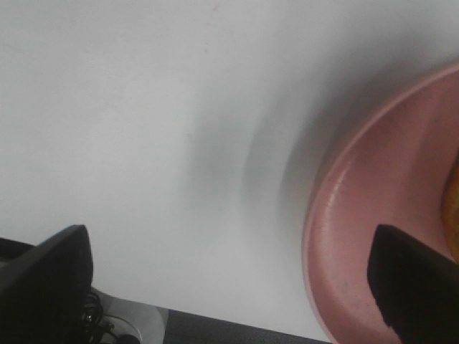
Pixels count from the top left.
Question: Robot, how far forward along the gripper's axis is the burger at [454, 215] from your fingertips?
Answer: Around 8.3 cm.

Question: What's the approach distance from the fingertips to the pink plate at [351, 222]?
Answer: Around 9.0 cm.

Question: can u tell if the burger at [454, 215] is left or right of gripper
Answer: Right.

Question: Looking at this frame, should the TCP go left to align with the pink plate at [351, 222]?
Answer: No.

